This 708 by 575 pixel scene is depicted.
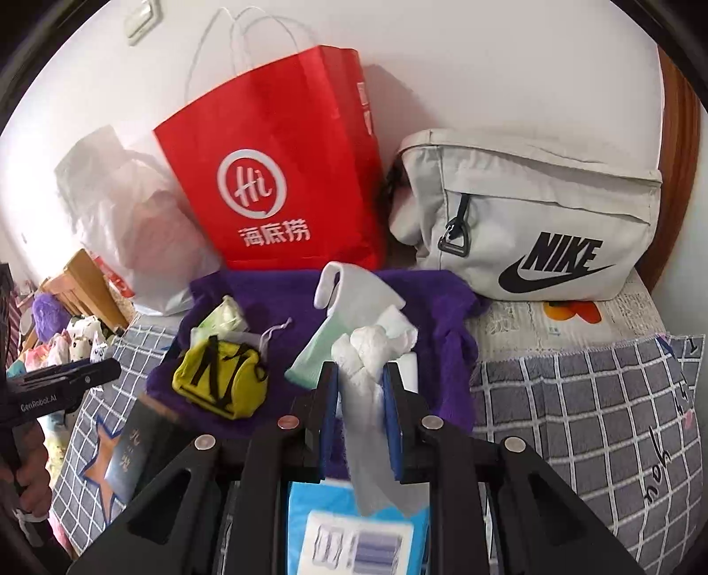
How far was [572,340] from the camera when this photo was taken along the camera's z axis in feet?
0.736

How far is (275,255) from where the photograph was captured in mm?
327

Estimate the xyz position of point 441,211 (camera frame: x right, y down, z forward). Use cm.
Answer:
(8.2, -8.9, 25.5)

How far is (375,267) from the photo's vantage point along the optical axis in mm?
317

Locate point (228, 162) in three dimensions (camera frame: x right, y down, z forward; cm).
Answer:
(-13.6, -14.5, 23.5)

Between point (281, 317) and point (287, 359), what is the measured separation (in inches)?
2.51

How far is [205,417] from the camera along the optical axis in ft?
0.719

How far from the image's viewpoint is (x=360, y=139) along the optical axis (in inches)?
9.53

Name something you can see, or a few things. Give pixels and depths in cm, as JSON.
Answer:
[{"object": "grey Nike bag", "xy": [532, 213], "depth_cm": 20.5}, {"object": "white drawstring", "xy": [286, 323], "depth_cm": 31.0}, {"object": "white glove", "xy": [370, 350], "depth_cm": 12.0}, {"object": "light blue packet", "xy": [354, 530], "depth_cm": 11.7}]

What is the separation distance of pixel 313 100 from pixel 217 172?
0.136 m

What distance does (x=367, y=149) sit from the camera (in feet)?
0.857

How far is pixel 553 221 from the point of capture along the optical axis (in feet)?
0.660

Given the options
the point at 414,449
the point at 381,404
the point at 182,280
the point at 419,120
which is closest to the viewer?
the point at 414,449

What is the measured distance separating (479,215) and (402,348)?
0.174 m

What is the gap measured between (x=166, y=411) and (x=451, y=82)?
1.531 feet

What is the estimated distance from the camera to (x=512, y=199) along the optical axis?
0.680ft

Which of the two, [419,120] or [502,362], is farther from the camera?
[419,120]

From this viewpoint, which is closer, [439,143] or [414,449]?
[414,449]
